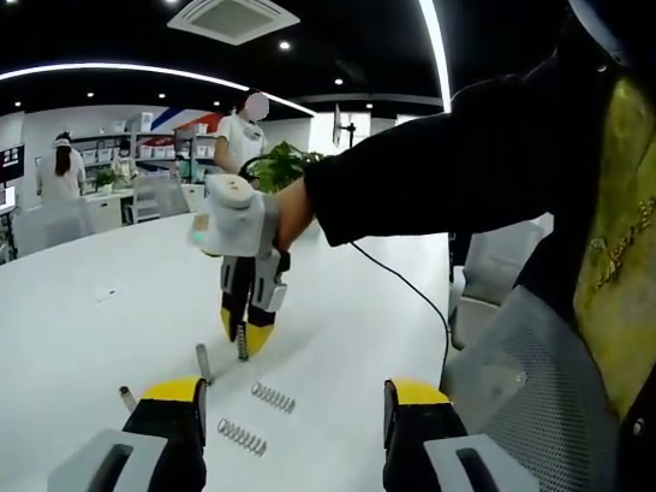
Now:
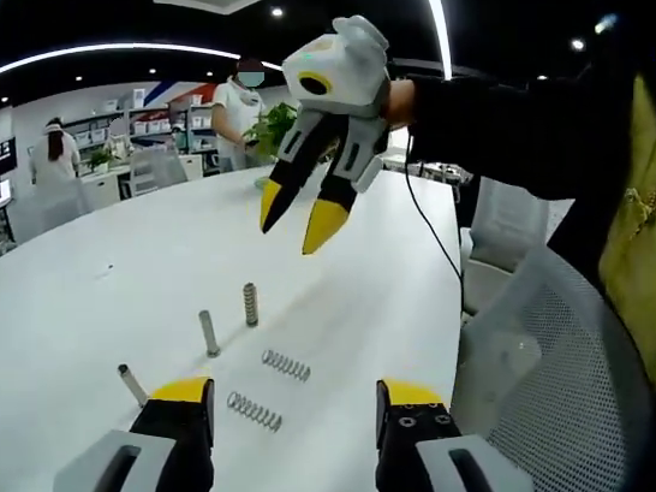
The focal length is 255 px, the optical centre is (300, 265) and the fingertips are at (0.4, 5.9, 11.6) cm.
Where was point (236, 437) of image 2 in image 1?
[225, 459]
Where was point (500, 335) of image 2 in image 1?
[483, 369]
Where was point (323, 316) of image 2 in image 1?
[311, 355]
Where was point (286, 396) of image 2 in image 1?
[272, 425]
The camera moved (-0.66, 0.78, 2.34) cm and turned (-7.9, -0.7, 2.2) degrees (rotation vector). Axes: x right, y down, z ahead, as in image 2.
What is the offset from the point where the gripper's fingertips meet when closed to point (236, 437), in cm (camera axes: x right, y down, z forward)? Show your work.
In image 1: (225, 459)
Lens distortion: too large to triangulate
Estimated depth ≈ 17.8 cm
Right of the camera ≈ -5.5 cm
Down from the camera ≈ 14.8 cm
From the fingertips = (right, down, depth) − fingertips = (-5.5, 14.8, 17.8) − (0.4, 5.9, 11.6) = (-5.9, 8.9, 6.2) cm
Between the fingers? no
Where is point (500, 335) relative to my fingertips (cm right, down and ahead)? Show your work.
In image 1: (483, 369)
Lens distortion: too large to triangulate
Estimated depth ≈ 22.7 cm
Right of the camera ≈ 23.9 cm
Down from the camera ≈ 8.4 cm
From the fingertips = (right, down, depth) − fingertips = (23.9, 8.4, 22.7) − (0.4, 5.9, 11.6) = (23.5, 2.5, 11.1) cm
Between the fingers? no
